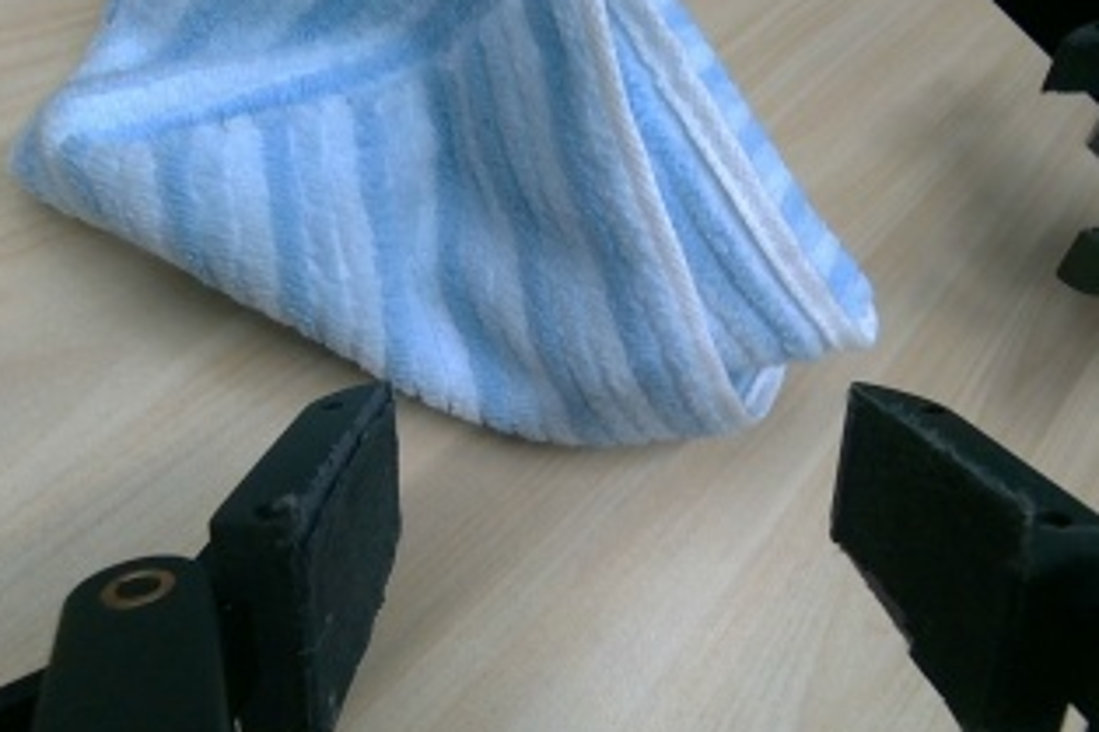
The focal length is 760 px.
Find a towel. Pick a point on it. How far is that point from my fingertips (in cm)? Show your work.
Where the fingertips would meet: pixel (617, 439), depth ≈ 11.4 cm
Towel: pixel (481, 215), depth ≈ 15.9 cm
Forward = object depth - fingertip depth = 15.9 - 11.4 = 4.5 cm
Right of the fingertips ≈ -2.5 cm
Down from the fingertips ≈ -4.4 cm
Straight-line distance = sqrt(forward^2 + right^2 + down^2) = sqrt(4.5^2 + (-2.5)^2 + (-4.4)^2) = 6.8 cm
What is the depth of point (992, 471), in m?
0.076
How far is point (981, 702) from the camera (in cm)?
7.4
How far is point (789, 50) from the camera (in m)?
0.292
